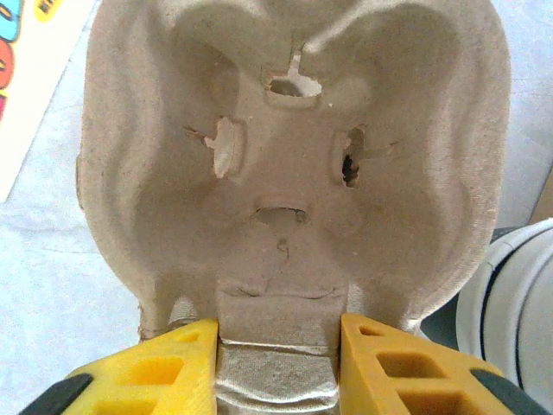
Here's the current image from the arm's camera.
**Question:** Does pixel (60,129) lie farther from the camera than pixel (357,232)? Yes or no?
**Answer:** yes

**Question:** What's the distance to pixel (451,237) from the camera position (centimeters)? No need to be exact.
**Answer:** 9 centimetres from the camera.

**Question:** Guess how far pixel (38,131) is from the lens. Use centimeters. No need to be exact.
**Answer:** Its depth is about 23 centimetres.

